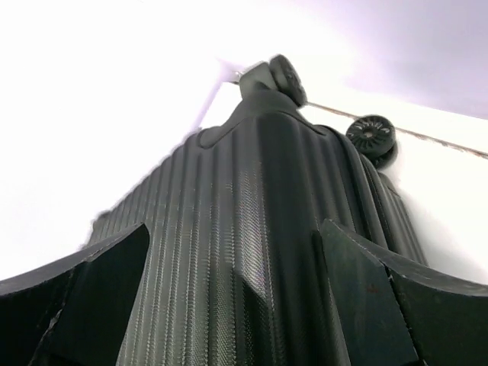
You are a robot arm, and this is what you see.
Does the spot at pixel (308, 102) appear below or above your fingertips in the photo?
above
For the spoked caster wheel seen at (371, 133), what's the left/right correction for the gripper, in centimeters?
15.8 centimeters right
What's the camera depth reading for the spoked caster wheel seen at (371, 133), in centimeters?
35.9 centimeters
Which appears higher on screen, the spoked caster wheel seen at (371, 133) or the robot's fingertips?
the spoked caster wheel seen at (371, 133)
